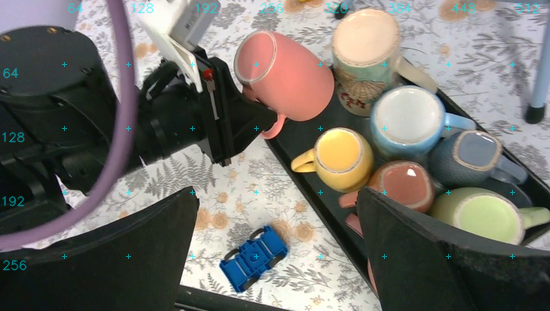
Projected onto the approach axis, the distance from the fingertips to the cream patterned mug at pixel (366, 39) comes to twenty-two centimetres.
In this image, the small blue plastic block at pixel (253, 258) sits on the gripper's left.
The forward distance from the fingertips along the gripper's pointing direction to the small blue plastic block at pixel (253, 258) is seven centimetres.
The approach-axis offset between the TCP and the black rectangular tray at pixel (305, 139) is twenty-three centimetres.
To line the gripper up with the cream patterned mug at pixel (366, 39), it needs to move ten centimetres to the right.
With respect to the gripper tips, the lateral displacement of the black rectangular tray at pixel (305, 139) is five centimetres to the right.
